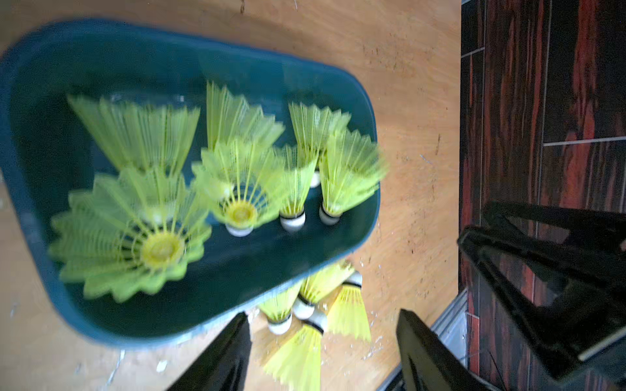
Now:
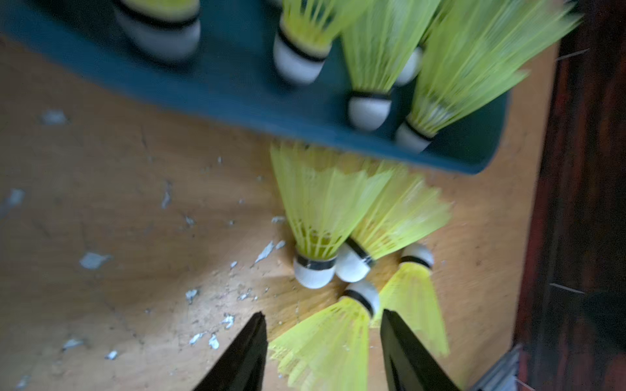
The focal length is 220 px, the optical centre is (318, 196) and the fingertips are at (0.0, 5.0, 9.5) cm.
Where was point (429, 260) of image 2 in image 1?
[358, 280]
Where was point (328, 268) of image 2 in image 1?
[285, 321]
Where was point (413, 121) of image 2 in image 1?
[325, 210]
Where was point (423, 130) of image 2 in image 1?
[332, 214]
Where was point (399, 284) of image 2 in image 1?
[339, 303]
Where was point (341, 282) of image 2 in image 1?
[300, 319]
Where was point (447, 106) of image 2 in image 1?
[340, 204]
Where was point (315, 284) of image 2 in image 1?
[282, 331]
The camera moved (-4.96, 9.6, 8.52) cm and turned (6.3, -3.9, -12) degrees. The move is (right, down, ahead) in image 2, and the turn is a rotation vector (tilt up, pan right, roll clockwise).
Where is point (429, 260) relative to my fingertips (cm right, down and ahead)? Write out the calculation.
Same point in image 1: (358, 280)
Lens distortion: small
Corrected for the turn = (358, 280) rotated by (-6.3, 3.9, 12) degrees = (354, 319)
Shift in x = 354 - 429 = -75 px
Pixels from centre = 354 - 318 = 36 px
Depth = (focal length * move right - pixels from centre * move ahead) / shift = (220 * (-4.96) - 36 * 8.52) / (-75) = (-1091.2 - 306.72) / (-75) = -1397.92 / (-75) = 18.6 cm
Right of the camera ≈ 9.4 cm
Down from the camera ≈ 5.0 cm
Offset = (right, down, depth) - fingertips = (9.4, 5.0, 18.6) - (0.0, 5.0, 9.5) = (9.4, 0.0, 9.1) cm
Between the fingers? no
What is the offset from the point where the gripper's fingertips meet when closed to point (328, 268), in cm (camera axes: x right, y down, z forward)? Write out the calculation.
Same point in image 1: (285, 321)
Lens distortion: small, but non-square pixels can throw off triangulation
Depth by eye ≈ 12.6 cm
Right of the camera ≈ 0.6 cm
Down from the camera ≈ 3.9 cm
Offset = (right, down, depth) - fingertips = (0.6, 3.9, 12.6) - (0.0, 5.0, 9.5) = (0.6, -1.1, 3.1) cm
Between the fingers? no
